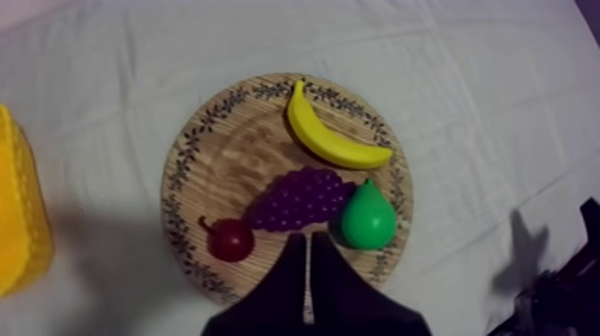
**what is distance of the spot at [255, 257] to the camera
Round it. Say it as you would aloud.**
forty-one centimetres

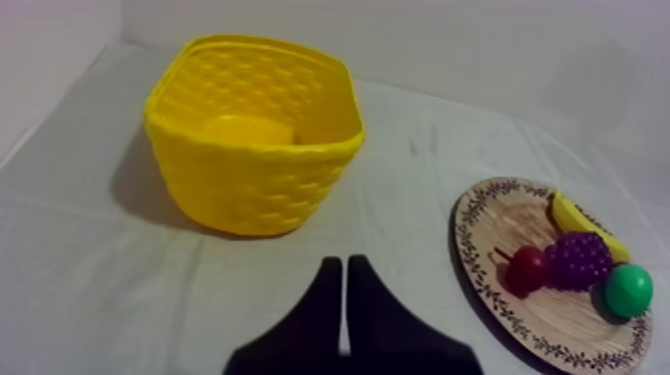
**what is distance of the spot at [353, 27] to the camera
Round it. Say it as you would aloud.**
sixty-three centimetres

